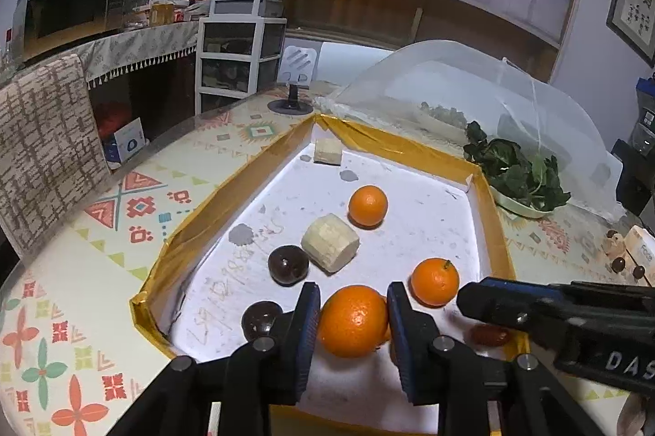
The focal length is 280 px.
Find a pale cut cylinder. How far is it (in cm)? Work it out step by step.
Location: (330, 243)
Endpoints: (313, 259), (347, 225)
Size in pixels = sqrt((347 - 313)^2 + (259 - 225)^2) = 48 px
True size: about 3.5 cm
Distance = focal length * true size / size in pixels = 280 * 3.5 / 48 = 20.4 cm
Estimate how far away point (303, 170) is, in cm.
30.4
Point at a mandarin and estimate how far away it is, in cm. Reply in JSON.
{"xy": [353, 321], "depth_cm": 10.9}
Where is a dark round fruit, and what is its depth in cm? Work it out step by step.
Location: (287, 261)
Endpoints: (269, 271), (307, 258)
Size in pixels = sqrt((307 - 269)^2 + (271 - 258)^2) = 40 px
True size: about 2.7 cm
Distance = focal length * true size / size in pixels = 280 * 2.7 / 40 = 18.9 cm
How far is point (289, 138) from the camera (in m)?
0.289
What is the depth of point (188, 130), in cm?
33.5
